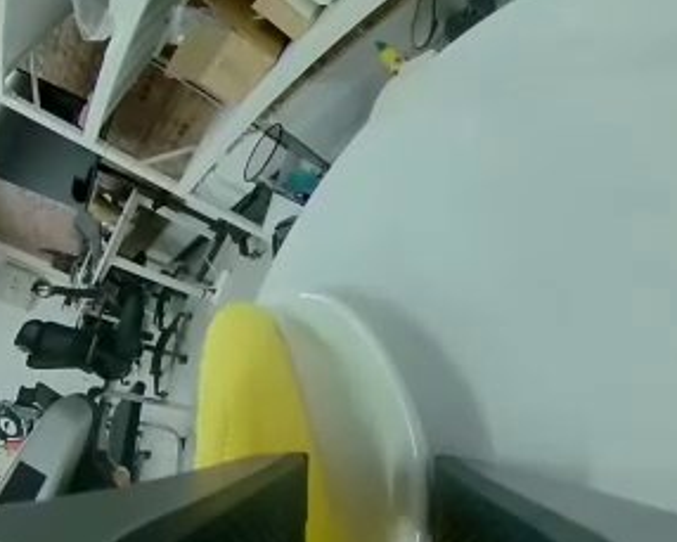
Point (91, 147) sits 1210 millimeters from the camera.
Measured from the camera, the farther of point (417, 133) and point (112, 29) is point (112, 29).
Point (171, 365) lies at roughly 2531 millimeters from the camera.
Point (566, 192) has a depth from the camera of 110 millimeters.
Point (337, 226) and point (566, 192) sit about 130 millimeters from each other.
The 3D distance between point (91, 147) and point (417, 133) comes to 1474 millimeters.
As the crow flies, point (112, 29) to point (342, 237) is 1097 millimeters.
